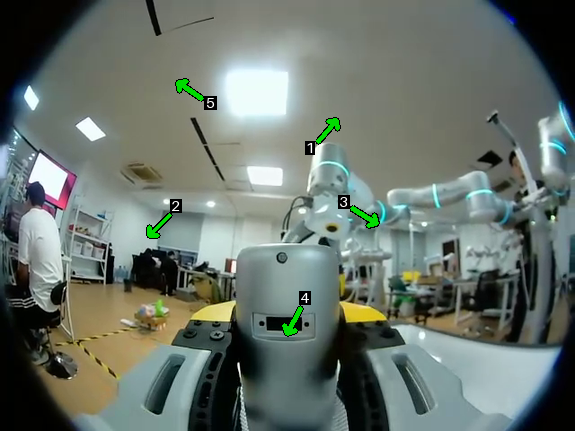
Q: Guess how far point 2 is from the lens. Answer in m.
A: 4.46 metres
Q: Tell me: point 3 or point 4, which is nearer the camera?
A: point 4
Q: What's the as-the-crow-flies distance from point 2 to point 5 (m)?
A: 4.74 metres
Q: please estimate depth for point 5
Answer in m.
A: 1.32 metres
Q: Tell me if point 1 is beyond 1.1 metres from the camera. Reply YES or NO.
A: YES
